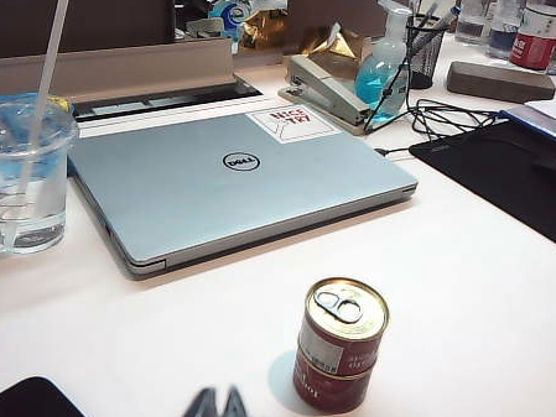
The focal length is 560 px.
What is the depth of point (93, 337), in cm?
41.3
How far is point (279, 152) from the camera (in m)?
0.64
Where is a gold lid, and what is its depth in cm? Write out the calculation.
Location: (344, 307)
Edges: (306, 308), (386, 308)
Size in pixels = 386 - 306 = 80 px
Physical size ≈ 5.3 cm
Depth = focal length · physical size / size in pixels = 560 · 5.3 / 80 = 37.1 cm
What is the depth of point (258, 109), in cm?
73.2
